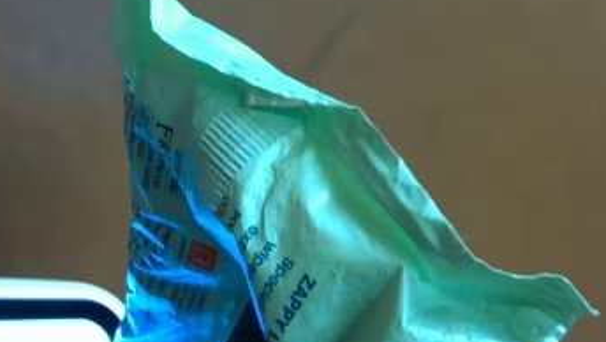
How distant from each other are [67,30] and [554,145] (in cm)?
31.3

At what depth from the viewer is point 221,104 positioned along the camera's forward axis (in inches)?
3.19

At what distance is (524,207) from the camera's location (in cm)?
42.3

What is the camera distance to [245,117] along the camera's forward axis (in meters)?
0.08

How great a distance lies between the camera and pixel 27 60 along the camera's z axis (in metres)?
0.21

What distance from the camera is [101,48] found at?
0.703ft

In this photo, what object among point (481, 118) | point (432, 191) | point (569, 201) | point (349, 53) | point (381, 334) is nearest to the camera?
point (381, 334)

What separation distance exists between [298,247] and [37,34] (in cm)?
16.9

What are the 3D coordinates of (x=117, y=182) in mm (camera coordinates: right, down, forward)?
(-84, 5, 262)

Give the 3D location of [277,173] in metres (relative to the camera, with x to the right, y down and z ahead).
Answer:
(-0.003, 0.000, 0.078)

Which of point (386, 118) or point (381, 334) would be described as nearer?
point (381, 334)

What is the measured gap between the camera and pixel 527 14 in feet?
0.95

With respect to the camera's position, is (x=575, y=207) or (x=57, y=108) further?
(x=575, y=207)

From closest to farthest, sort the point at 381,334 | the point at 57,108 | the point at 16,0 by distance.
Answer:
the point at 381,334 < the point at 16,0 < the point at 57,108

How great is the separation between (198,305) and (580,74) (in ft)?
1.05

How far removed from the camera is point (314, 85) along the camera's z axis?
26.8 centimetres

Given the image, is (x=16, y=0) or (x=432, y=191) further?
(x=432, y=191)

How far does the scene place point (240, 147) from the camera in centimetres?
7.9

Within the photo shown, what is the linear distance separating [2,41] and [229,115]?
6.15 inches

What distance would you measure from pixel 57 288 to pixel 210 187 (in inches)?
4.91

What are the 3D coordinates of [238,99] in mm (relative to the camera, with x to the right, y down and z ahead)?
(-9, -10, 81)

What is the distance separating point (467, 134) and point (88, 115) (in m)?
0.21

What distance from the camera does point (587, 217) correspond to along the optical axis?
0.47 m
